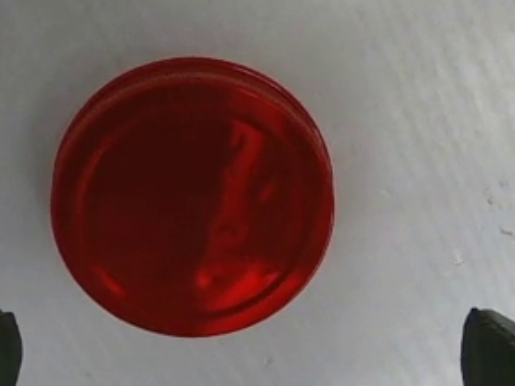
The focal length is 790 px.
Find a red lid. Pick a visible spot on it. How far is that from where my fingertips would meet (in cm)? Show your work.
Where the fingertips would meet: at (235, 329), depth: about 14.9 cm
Red lid: at (192, 177), depth: about 16.9 cm
Forward = object depth - fingertip depth = 16.9 - 14.9 = 2.0 cm
Right of the fingertips: about -0.9 cm
Down from the fingertips: about -3.0 cm
Distance = sqrt(forward^2 + right^2 + down^2) = sqrt(2.0^2 + (-0.9)^2 + (-3.0)^2) = 3.7 cm
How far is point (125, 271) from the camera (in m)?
0.177
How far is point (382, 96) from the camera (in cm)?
17.5
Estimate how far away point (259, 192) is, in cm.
17.1
